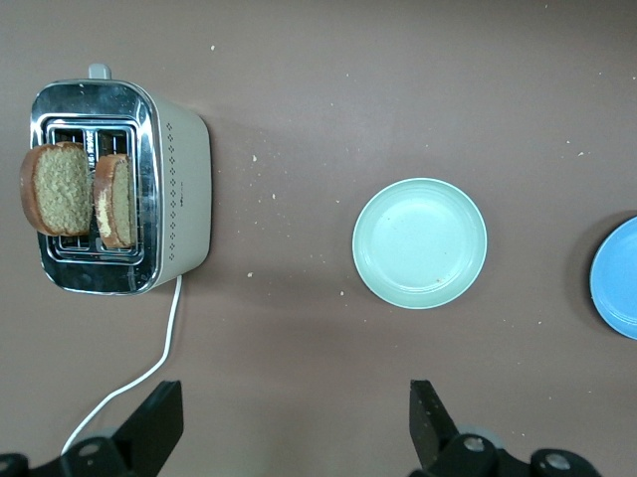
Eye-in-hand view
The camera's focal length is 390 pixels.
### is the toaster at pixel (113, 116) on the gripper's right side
Nope

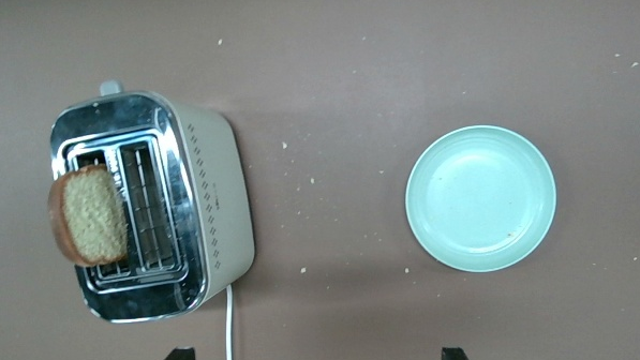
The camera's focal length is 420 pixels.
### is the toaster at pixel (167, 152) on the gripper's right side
Nope

